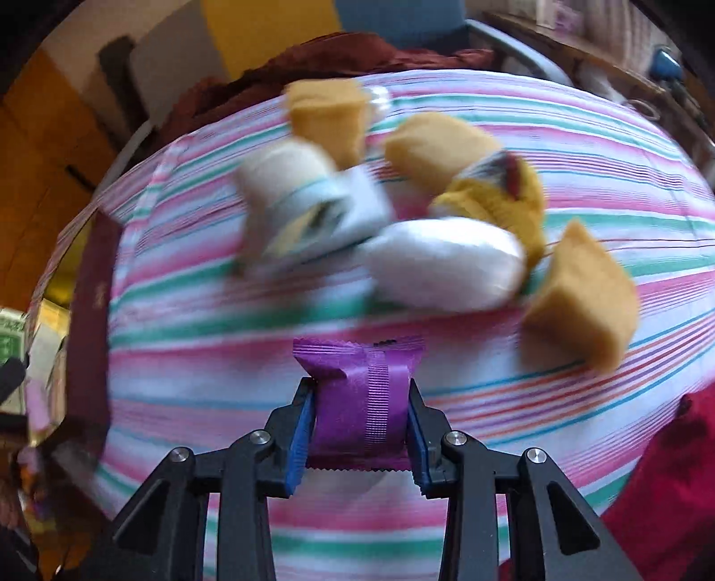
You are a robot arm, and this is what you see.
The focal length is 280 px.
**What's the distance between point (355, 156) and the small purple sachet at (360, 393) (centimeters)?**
approx 17.3 centimeters

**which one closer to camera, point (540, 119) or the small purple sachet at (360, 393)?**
It looks like the small purple sachet at (360, 393) is nearer.

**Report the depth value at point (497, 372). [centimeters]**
Roughly 12.6 centimeters.

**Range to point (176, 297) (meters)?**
0.189 meters, roughly.

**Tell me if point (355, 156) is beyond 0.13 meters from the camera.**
yes

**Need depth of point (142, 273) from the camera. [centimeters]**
The depth is 21.3 centimeters.

